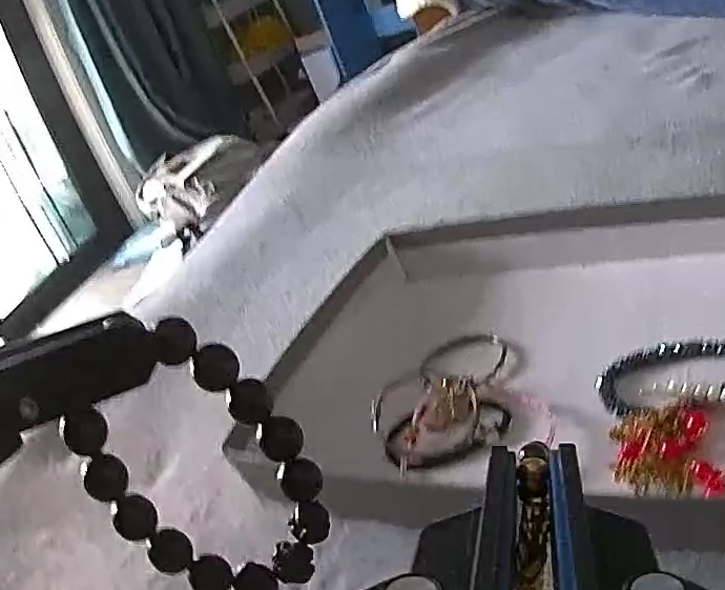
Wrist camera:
Measured from the camera, the spot at (79, 223) is 2.1 m away.
In camera coordinates, the spot at (674, 324) has a depth of 0.3 m.
The distance between the lens and the spot at (154, 203) is 1.8 m.
Of the spot at (255, 68) and the spot at (654, 481), the one with the larger depth is the spot at (255, 68).
For the spot at (663, 411) versus the spot at (78, 142), closer to the camera is the spot at (663, 411).
